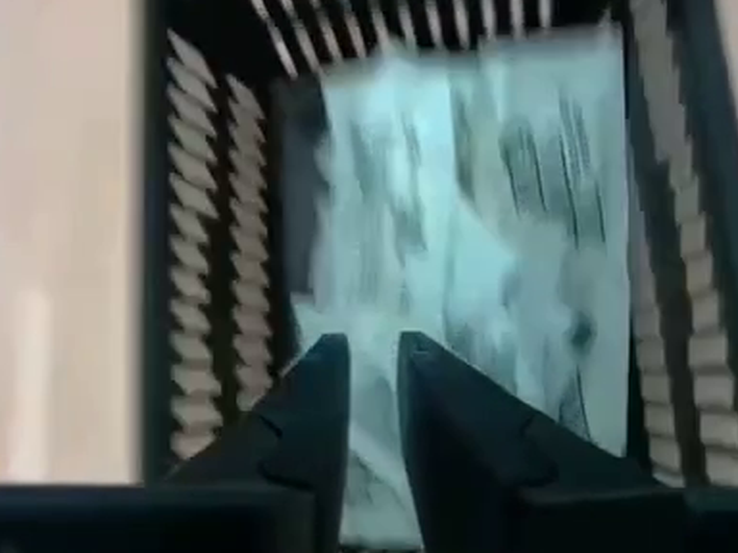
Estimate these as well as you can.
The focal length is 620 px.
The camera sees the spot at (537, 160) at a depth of 138mm.
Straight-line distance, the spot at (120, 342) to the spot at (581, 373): 130mm.
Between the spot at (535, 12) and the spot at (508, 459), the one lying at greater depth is the spot at (535, 12).
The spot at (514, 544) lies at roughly 64mm from the camera.
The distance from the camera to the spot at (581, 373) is 136mm.
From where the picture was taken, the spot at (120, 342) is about 184mm away.
